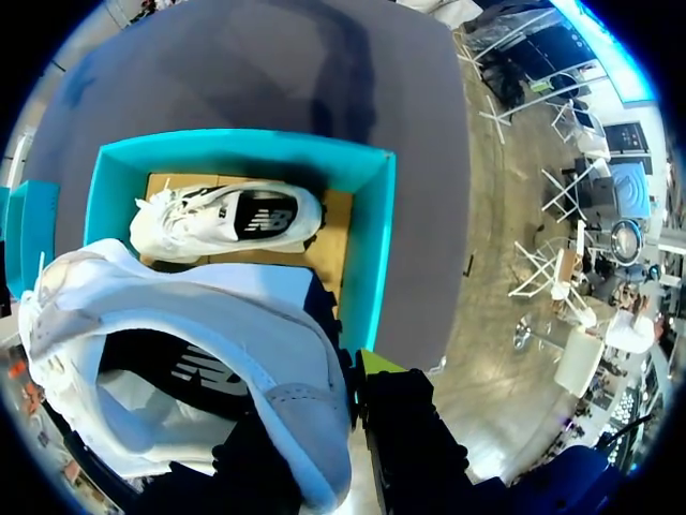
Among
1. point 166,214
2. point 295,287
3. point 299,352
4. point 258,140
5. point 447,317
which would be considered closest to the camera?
point 299,352

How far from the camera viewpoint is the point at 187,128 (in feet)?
0.891

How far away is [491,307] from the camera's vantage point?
1.409 meters

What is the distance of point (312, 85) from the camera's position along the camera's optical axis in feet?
1.002

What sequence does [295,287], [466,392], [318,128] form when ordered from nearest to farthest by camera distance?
[295,287] → [318,128] → [466,392]

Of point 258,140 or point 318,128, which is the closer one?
point 258,140

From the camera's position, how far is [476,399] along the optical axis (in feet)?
5.086

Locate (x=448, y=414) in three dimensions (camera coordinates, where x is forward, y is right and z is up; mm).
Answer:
(1497, 942, -1329)

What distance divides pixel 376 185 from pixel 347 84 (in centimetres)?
25.2

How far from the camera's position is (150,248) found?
0.221 metres

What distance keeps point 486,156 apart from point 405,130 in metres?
1.419

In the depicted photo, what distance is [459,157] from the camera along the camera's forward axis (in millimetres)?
374

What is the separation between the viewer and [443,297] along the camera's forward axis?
396 millimetres

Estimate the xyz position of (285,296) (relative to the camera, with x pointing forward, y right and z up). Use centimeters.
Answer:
(11.1, -2.8, -1.7)

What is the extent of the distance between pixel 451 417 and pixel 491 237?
1588 mm

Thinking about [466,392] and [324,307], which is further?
[466,392]

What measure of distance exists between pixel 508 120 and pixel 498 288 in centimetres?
145.8

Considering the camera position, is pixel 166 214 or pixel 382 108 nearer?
pixel 166 214

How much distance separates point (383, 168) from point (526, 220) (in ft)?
6.426

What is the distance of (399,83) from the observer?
0.333 meters

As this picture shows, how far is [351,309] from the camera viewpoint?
0.946 ft

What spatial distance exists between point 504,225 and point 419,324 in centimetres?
149.2

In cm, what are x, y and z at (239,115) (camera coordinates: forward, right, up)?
(28.9, -16.8, 24.4)
